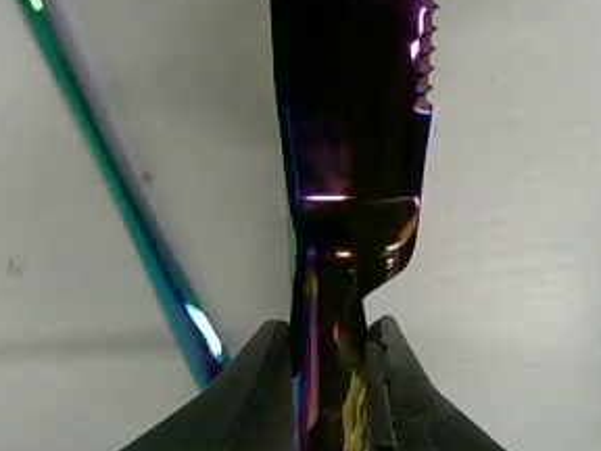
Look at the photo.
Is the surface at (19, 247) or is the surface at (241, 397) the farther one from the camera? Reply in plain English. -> Looks like the surface at (19, 247).
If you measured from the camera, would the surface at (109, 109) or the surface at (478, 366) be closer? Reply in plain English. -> It's the surface at (109, 109).
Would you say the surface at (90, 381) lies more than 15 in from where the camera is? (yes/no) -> no
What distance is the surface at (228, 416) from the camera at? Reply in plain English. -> Maybe 3.9 in.
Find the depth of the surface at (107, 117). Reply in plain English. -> Estimated at 6.9 in.
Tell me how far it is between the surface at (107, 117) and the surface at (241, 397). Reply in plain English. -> Around 3.6 in.
